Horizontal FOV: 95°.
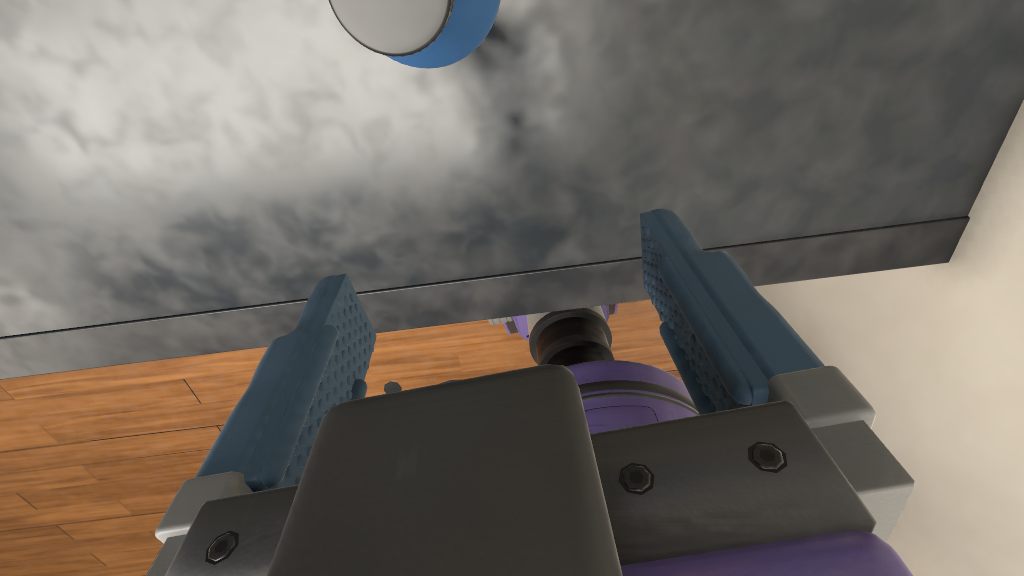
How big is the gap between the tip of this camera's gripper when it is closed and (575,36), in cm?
25.1

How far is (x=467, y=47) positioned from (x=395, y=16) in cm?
7.6

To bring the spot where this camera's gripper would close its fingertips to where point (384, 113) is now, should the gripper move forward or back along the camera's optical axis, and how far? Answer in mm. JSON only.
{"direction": "forward", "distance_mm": 196}

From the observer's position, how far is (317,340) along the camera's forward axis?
126 mm

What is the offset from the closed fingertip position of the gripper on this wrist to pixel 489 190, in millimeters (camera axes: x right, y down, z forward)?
(-14, -78, 235)

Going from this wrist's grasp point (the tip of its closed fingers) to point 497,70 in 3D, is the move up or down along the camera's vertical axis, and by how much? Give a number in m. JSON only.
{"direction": "up", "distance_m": 0.154}

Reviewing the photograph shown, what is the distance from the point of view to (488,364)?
1.760 metres

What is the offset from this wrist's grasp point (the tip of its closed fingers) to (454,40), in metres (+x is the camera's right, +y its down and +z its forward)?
(-0.018, -0.093, 0.026)

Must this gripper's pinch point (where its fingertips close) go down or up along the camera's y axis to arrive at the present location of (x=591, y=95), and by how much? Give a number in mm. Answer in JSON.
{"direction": "up", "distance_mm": 142}

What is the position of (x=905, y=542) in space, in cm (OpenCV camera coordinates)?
(46.6, 30.2, 55.9)

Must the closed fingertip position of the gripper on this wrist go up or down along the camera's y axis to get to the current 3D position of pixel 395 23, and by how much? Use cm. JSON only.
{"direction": "up", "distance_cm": 7.0}

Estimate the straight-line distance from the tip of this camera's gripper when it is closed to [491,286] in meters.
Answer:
0.286

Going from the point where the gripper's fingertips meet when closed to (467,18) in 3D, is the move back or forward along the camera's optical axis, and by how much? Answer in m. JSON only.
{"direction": "forward", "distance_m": 0.019}

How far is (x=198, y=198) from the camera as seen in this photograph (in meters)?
0.383

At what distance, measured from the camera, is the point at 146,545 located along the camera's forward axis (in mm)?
2308

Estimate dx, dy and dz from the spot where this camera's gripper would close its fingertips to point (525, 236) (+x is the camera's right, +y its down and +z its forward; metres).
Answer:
(0.016, -0.043, 0.261)

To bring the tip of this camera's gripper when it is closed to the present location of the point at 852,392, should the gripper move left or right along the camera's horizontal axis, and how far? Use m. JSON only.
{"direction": "right", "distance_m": 0.061}

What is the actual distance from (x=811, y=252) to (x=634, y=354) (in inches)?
54.00

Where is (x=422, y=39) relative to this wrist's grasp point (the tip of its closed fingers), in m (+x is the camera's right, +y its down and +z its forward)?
(-0.021, -0.067, -0.025)

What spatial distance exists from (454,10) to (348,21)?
49 mm
